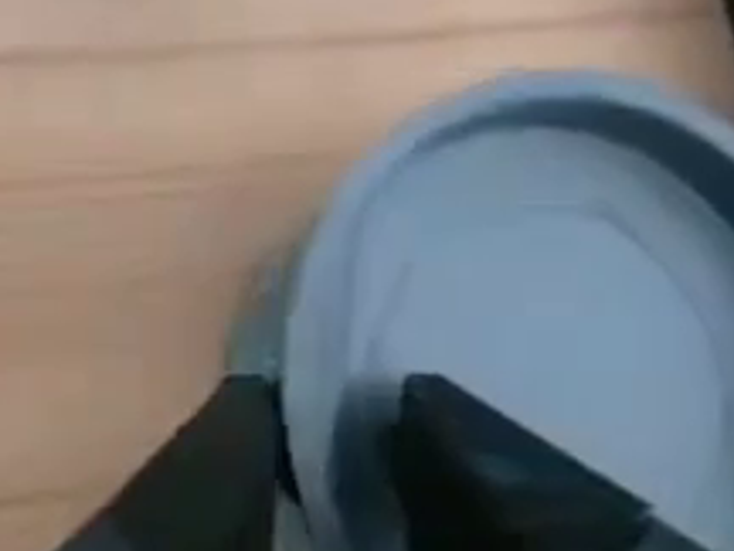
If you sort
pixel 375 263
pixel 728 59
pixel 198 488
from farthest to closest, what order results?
pixel 728 59 → pixel 375 263 → pixel 198 488

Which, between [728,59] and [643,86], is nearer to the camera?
[643,86]

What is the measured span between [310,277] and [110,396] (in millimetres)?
35

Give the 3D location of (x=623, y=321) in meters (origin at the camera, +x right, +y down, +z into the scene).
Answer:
(0.029, 0.005, 0.130)

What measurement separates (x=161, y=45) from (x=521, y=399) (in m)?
0.07

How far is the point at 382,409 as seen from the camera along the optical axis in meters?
0.12

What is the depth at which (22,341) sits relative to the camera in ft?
0.43

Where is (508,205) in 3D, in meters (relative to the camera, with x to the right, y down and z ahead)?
(0.016, -0.008, 0.128)

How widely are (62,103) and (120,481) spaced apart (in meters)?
0.05

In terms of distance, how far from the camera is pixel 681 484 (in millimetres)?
126

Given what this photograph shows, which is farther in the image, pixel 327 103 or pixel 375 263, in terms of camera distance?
pixel 327 103

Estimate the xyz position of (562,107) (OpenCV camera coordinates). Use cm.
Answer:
(2.2, -1.9, 12.8)

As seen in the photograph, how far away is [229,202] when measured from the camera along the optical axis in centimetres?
14.2

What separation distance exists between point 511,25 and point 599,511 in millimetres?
98

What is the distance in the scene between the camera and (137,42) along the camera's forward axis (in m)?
0.14

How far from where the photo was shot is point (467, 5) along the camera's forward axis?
0.524ft

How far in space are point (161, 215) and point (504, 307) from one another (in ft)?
0.15

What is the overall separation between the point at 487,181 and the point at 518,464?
0.159ft

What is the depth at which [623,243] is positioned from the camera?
0.13 m

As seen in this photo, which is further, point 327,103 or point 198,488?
point 327,103

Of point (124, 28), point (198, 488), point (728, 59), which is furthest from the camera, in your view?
point (728, 59)

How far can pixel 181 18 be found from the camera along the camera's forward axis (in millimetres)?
146

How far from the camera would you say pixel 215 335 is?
139 millimetres
